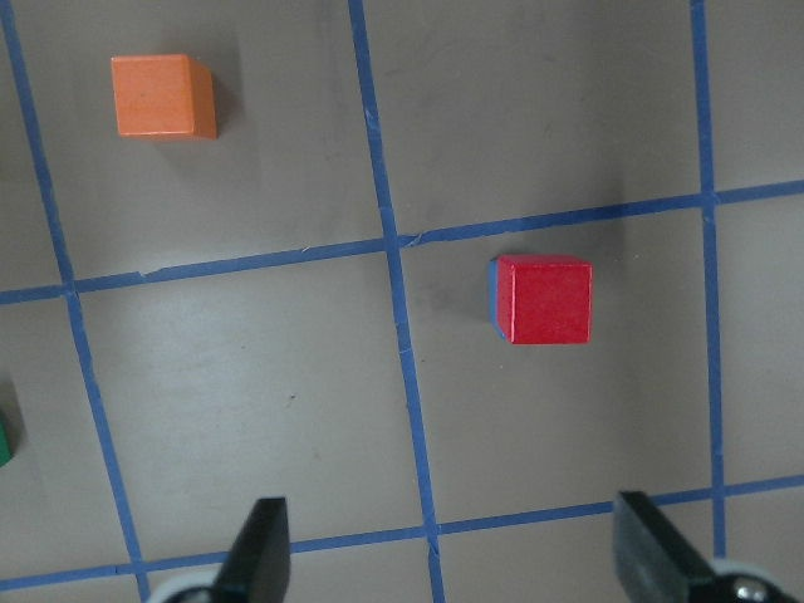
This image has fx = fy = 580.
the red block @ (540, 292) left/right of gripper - Right.
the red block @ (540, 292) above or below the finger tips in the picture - Above.
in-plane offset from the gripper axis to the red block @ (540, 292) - Right: 68 millimeters; up: 47 millimeters.
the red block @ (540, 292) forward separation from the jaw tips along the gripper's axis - 189 millimeters.
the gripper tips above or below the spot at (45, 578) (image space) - Above.
